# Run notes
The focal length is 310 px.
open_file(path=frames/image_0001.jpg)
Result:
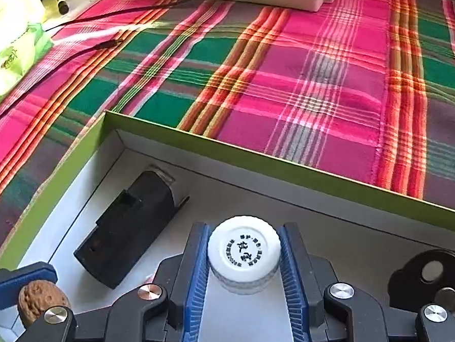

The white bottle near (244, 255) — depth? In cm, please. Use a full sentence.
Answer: In camera coordinates, the white bottle near (244, 255) has a depth of 10.7 cm.
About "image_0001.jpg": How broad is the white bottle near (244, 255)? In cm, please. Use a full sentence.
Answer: A grasp on the white bottle near (244, 255) requires a jaw opening of about 2.7 cm.
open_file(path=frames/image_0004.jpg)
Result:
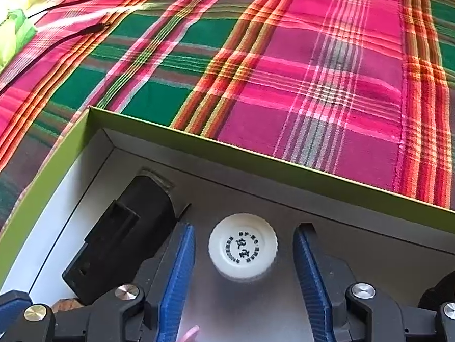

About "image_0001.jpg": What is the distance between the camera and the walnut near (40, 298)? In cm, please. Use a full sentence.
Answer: The camera is separated from the walnut near (40, 298) by 10.1 cm.
